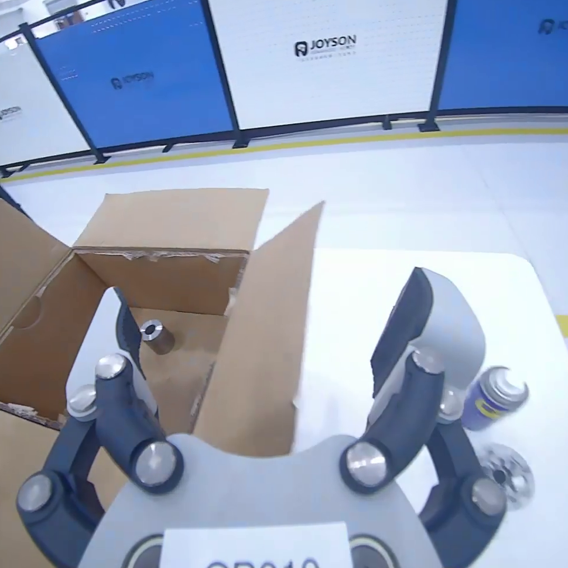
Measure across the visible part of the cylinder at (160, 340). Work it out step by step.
True span ≈ 6.0 cm
Edge pixels: (143, 323), (170, 350)
Span in the image = √((170 - 143)² + (350 - 323)²) = 38 px
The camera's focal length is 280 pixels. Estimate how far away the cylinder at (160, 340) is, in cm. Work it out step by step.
Distance from the camera = focal length × true span / span in the image = 280 × 6.0 / 38 = 44.2 cm
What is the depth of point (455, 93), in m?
1.926
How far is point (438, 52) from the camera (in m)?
1.763
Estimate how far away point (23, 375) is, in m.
0.368
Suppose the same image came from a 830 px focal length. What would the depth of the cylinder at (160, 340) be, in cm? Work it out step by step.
Distance from the camera = focal length × true span / span in the image = 830 × 6.0 / 38 = 131.1 cm
